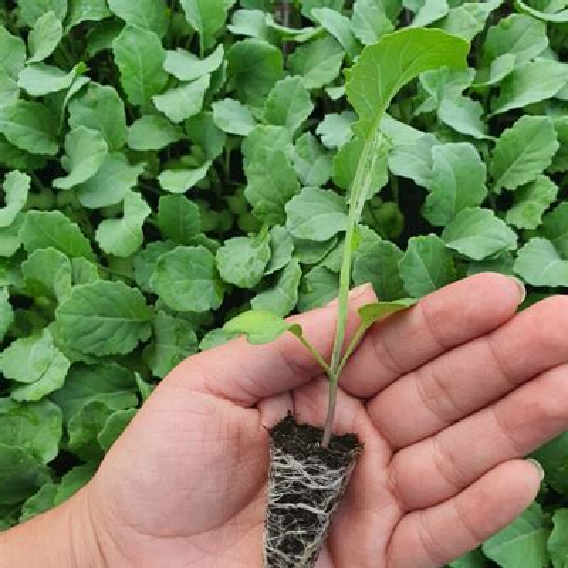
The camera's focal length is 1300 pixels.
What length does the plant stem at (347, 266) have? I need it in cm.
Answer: About 11.2 cm, I think.
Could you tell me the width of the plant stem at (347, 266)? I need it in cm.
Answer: Probably around 0.3 cm.
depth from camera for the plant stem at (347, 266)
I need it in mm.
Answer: I'd say 441 mm.
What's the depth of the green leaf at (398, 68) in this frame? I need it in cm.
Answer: Estimated at 40.5 cm.
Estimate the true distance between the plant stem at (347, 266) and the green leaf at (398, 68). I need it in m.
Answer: It's about 0.071 m.
